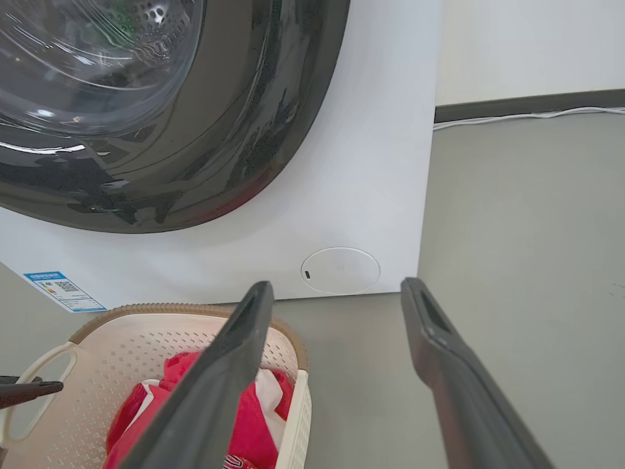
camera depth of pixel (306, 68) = 0.24 metres.
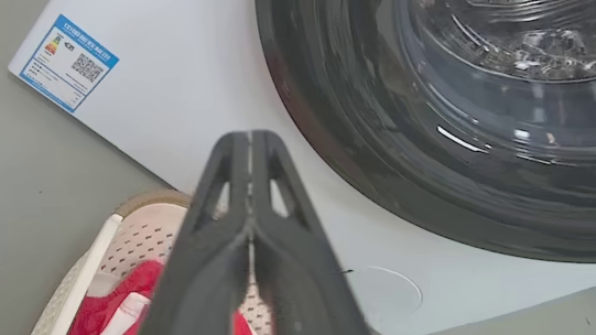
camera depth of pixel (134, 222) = 0.50 metres.
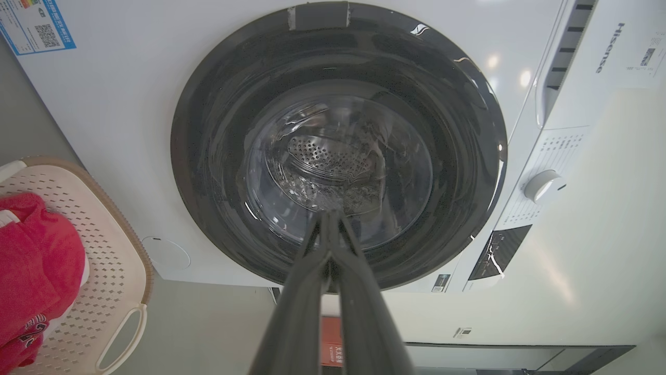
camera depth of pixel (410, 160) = 0.41 metres.
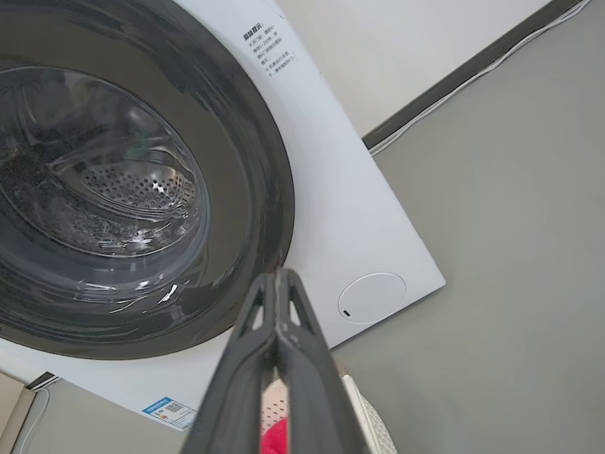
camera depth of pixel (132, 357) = 0.53 metres.
